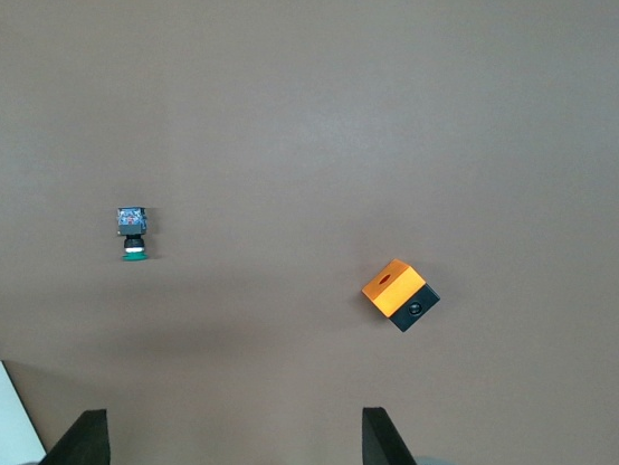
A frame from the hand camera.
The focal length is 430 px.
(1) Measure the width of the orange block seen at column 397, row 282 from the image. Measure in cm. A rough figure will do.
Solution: about 7cm
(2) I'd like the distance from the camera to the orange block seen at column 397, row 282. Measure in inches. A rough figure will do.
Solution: about 23in
